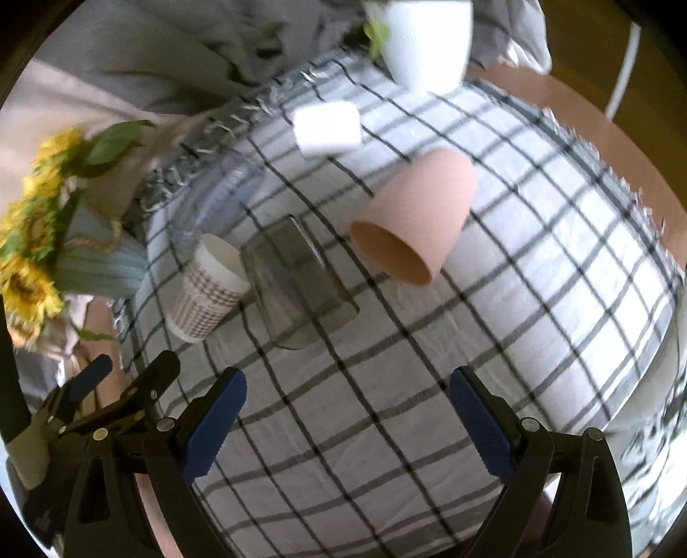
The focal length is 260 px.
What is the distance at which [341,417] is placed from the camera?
20.3 centimetres

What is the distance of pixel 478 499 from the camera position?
0.499ft

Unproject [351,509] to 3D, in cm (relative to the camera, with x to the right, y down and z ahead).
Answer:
(0.3, 18.9, 17.7)

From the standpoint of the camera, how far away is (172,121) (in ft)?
1.020

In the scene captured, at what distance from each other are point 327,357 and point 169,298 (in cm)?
23.2

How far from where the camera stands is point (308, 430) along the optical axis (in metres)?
0.206

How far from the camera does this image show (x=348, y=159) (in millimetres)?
273

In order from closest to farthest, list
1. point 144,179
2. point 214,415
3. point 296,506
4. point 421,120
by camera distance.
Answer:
point 214,415, point 296,506, point 421,120, point 144,179

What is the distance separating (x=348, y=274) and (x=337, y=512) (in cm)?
22.1

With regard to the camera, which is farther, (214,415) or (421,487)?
(421,487)

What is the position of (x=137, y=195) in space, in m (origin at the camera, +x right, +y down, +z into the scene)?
(-0.363, -0.171, 0.324)

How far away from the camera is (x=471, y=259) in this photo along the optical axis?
21.0 centimetres

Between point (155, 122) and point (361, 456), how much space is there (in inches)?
21.82

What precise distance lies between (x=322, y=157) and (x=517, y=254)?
0.237 m

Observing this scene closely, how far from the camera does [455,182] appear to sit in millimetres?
174

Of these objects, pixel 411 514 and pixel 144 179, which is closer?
pixel 411 514

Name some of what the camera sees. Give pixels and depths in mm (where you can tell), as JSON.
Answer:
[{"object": "pink cup", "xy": [416, 214], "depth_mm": 161}, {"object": "sunflower vase", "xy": [89, 253]}, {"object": "houndstooth paper cup", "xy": [208, 287], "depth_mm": 204}, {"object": "clear glass", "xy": [296, 283]}, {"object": "clear blue plastic cup", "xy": [219, 193]}, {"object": "white plant pot", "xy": [424, 38]}]

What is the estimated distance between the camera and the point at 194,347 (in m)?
0.258
